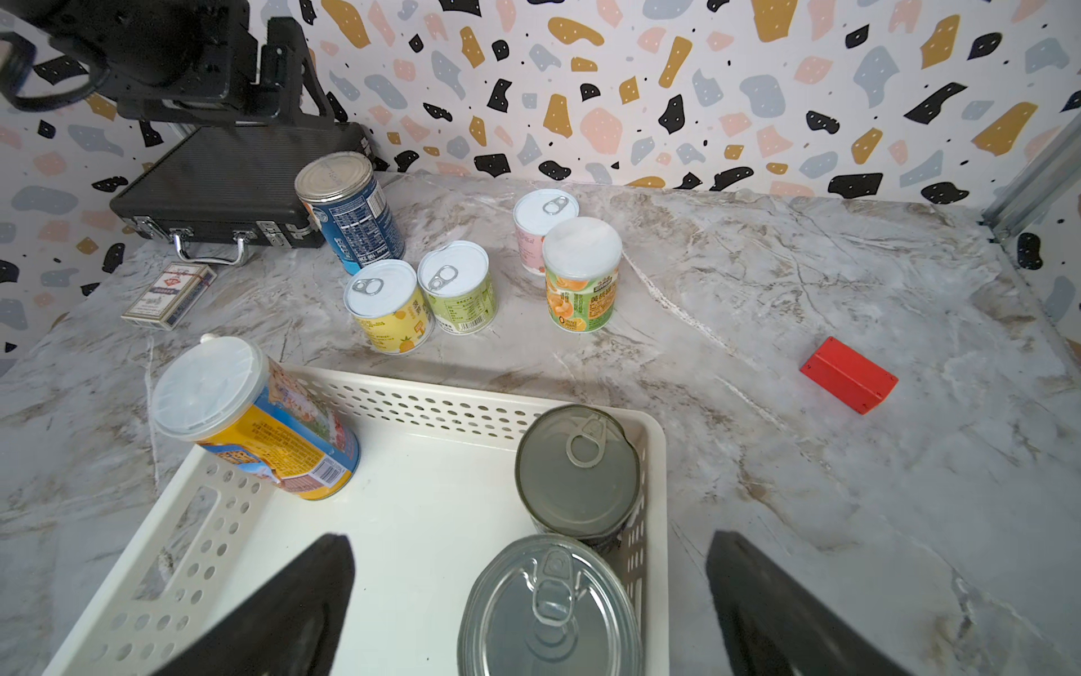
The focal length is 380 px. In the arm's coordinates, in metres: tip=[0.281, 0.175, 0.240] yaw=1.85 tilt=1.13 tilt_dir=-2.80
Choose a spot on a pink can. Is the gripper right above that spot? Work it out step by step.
Pink can: at (546, 207)
Going straight down, the gripper lands at: (563, 602)
Gap right in the image ~ -0.007 m
Gap up in the image ~ 0.359 m
Image right, in the arm's axes = (cos(yaw), sin(yaw)) = (cos(1.85), sin(1.85)) = (-0.276, 0.961)
Image up, in the arm's axes = (-sin(yaw), cos(yaw)) = (-0.961, -0.276)
Move = gap right * image right + gap up * image up = -0.007 * (-0.276, 0.961) + 0.359 * (-0.961, -0.276) = (-0.343, -0.106) m
Goal = tip + move = (0.281, 0.175) + (-0.343, -0.106) = (-0.062, 0.069) m
Distance to move = sqrt((-0.343)**2 + (-0.106)**2) = 0.359 m
Lined up (within 0.02 m)? 0.359 >= 0.02, so no
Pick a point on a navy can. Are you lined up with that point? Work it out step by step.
Navy can: at (339, 191)
Going straight down, the gripper lands at: (563, 602)
Gap right in the image ~ -0.222 m
Gap up in the image ~ 0.342 m
Image right, in the arm's axes = (cos(yaw), sin(yaw)) = (cos(1.85), sin(1.85)) = (-0.276, 0.961)
Image up, in the arm's axes = (-sin(yaw), cos(yaw)) = (-0.961, -0.276)
Move = gap right * image right + gap up * image up = -0.222 * (-0.276, 0.961) + 0.342 * (-0.961, -0.276) = (-0.267, -0.308) m
Goal = tip + move = (0.281, 0.175) + (-0.267, -0.308) = (0.014, -0.133) m
Distance to move = sqrt((-0.267)**2 + (-0.308)**2) = 0.408 m
Lined up (within 0.02 m)? 0.408 >= 0.02, so no
